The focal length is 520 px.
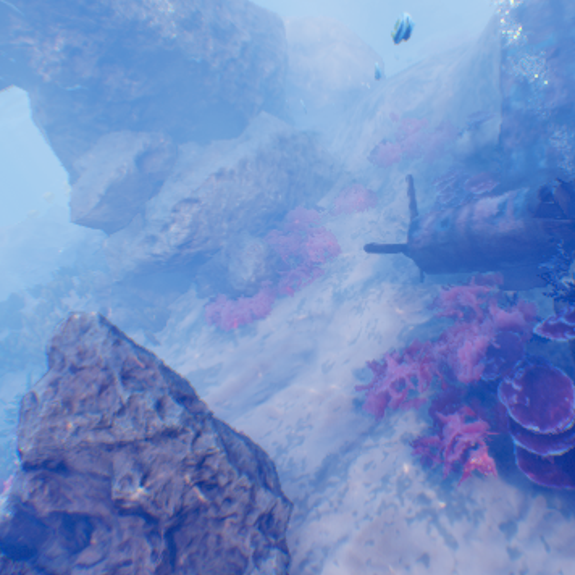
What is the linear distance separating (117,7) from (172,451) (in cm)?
1261

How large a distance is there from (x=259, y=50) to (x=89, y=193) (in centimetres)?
878

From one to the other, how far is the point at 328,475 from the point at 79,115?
13.3 metres

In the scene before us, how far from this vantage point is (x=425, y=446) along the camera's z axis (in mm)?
8068

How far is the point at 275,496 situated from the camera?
7.46 metres

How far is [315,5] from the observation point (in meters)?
48.7

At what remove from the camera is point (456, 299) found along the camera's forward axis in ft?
33.3

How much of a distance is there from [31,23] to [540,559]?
54.4ft

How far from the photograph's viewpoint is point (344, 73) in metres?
24.7

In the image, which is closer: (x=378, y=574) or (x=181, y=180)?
(x=378, y=574)

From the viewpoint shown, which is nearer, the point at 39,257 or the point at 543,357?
the point at 543,357

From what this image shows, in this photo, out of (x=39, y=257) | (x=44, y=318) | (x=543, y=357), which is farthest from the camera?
(x=39, y=257)

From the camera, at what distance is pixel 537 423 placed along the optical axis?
21.5ft

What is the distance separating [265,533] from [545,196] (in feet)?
21.8

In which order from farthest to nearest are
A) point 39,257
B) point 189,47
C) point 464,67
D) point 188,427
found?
point 39,257
point 464,67
point 189,47
point 188,427

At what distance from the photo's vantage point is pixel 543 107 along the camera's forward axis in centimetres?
1029

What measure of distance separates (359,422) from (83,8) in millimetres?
12971

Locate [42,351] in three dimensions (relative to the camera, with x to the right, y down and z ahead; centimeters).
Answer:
(-774, 193, 1821)

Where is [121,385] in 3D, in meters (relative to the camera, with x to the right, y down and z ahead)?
(-1.98, 1.16, 6.86)

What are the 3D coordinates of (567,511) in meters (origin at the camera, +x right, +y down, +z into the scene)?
(3.63, 2.86, 6.55)

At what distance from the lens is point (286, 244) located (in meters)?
15.9

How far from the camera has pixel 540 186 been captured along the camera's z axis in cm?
831

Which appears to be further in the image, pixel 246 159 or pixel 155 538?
pixel 246 159
